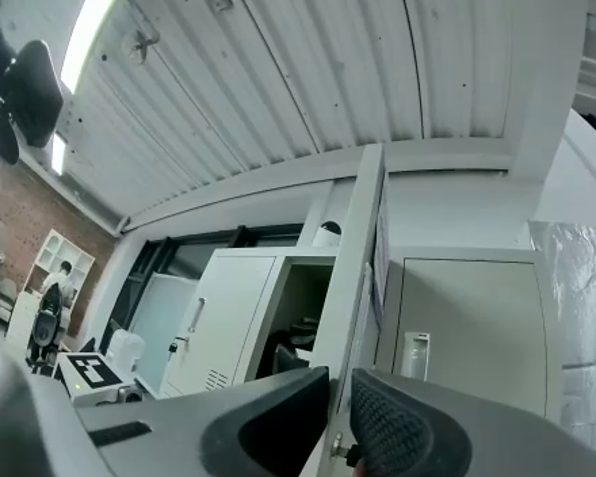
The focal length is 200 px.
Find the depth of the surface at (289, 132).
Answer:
about 145 cm
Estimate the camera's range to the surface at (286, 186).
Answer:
about 162 cm
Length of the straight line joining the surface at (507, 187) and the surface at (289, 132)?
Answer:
about 144 cm
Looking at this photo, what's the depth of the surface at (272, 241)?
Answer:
about 192 cm
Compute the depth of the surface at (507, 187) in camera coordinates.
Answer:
about 77 cm
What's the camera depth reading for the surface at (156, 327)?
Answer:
about 209 cm
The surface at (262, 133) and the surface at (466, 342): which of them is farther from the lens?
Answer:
the surface at (262, 133)
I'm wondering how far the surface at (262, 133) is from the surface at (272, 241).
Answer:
about 91 cm
